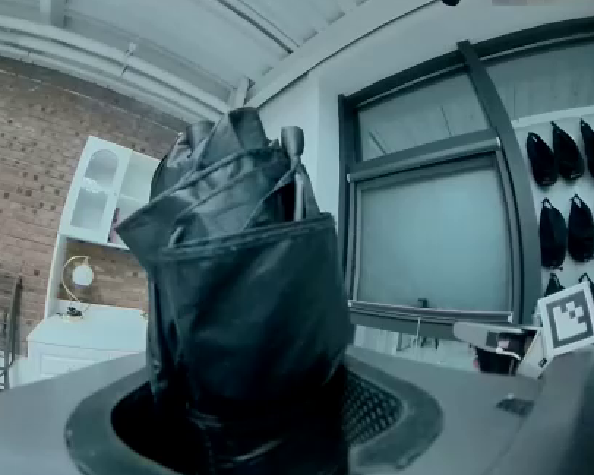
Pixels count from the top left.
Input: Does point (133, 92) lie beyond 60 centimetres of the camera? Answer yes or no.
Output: yes
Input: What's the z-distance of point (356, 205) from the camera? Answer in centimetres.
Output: Its depth is about 138 centimetres.
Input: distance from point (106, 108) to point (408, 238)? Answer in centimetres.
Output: It's about 242 centimetres.
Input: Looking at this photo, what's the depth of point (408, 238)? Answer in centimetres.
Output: That's 117 centimetres.
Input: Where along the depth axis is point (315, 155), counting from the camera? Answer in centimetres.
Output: Maybe 126 centimetres.
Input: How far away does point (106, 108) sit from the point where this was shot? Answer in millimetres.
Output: Maybe 1253 millimetres.
